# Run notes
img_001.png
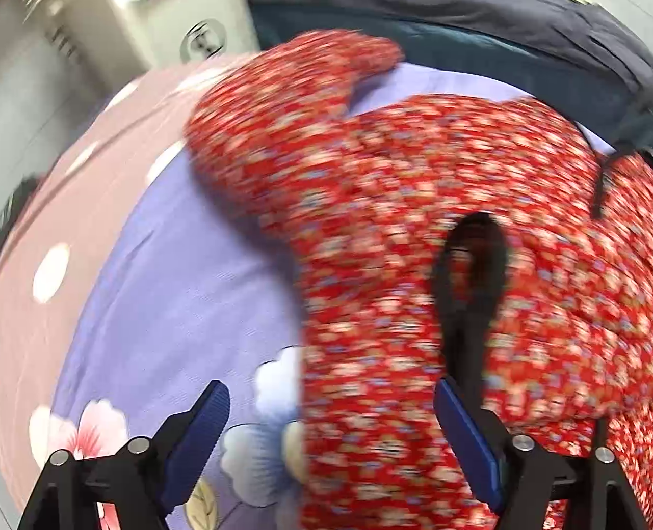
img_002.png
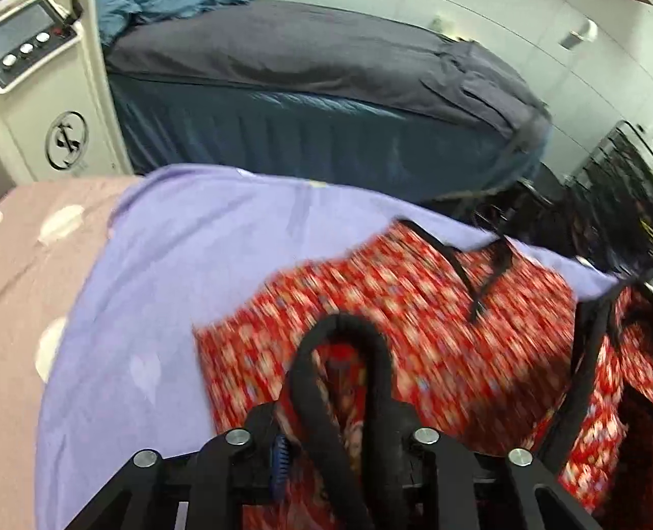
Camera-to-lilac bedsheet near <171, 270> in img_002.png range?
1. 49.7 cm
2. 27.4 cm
2
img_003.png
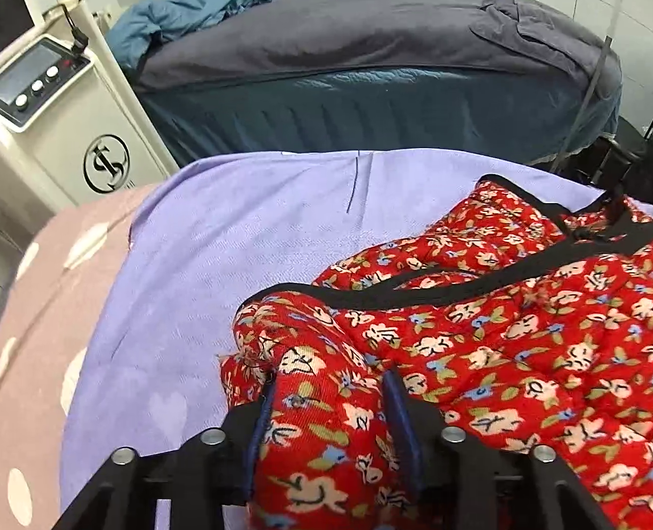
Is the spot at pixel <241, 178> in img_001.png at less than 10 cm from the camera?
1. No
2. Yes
1
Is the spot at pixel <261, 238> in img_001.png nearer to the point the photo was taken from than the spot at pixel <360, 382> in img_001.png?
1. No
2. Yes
1
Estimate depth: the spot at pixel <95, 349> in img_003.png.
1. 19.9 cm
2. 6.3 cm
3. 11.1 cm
1
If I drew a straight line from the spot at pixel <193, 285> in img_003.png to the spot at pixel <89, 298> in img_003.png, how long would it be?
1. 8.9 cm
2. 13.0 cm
2
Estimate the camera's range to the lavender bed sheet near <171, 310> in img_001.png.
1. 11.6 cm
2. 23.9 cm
2
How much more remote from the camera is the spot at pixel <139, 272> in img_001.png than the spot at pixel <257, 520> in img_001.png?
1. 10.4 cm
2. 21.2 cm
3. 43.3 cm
1
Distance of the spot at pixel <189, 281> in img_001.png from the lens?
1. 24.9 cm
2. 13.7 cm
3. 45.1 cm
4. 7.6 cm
1
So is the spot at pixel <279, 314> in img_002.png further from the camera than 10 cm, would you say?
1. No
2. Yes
2
